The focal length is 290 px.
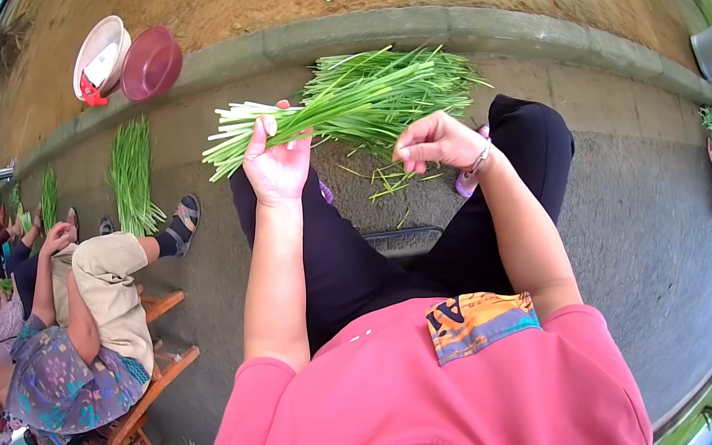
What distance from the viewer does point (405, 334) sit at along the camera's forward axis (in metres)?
0.279

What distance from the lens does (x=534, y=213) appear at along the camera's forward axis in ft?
0.996

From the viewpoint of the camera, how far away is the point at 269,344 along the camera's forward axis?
31.3 centimetres

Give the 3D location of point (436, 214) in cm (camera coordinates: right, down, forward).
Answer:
(23.1, -2.3, 81.1)

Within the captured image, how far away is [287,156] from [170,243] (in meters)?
0.734

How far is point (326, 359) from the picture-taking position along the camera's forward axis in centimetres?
27.8

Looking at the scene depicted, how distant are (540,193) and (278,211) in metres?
0.343

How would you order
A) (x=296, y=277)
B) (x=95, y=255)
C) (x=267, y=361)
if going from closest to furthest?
(x=267, y=361) → (x=296, y=277) → (x=95, y=255)

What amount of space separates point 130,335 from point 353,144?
84.5 cm

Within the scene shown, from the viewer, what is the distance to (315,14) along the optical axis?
0.694 metres

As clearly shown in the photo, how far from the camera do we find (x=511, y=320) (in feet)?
0.726

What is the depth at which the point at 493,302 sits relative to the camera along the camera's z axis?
247 mm

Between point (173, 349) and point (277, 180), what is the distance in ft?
3.681

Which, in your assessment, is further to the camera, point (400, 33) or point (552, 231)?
point (400, 33)

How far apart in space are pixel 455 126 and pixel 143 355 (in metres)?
0.906

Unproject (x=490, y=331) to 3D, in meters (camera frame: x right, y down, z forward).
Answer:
(0.119, 0.095, 0.223)

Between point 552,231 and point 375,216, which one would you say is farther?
point 375,216

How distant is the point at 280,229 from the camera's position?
0.343 meters

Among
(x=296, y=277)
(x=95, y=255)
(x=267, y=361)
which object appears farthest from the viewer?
(x=95, y=255)

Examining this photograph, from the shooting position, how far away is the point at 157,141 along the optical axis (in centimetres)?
88.6

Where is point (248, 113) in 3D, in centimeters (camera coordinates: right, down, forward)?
(-13.7, -14.2, 34.0)

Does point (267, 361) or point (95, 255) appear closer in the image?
point (267, 361)

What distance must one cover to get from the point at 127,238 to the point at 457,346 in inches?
31.90
